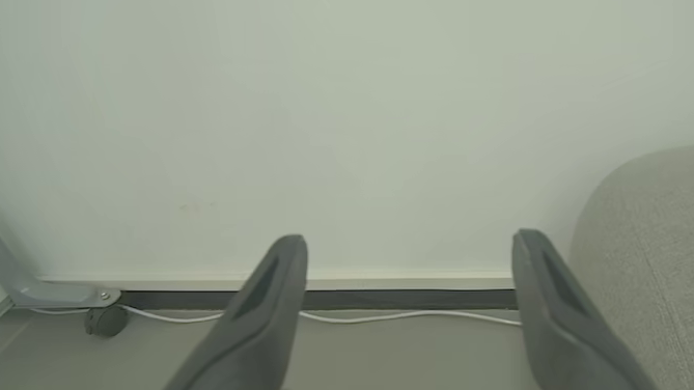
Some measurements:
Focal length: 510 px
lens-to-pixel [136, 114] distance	77.5 cm
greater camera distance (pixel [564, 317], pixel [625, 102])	pixel [625, 102]
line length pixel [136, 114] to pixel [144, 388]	42.3 cm
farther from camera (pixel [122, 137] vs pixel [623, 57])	pixel [122, 137]
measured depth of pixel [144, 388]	82.4 cm
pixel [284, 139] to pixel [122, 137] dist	25.6 cm
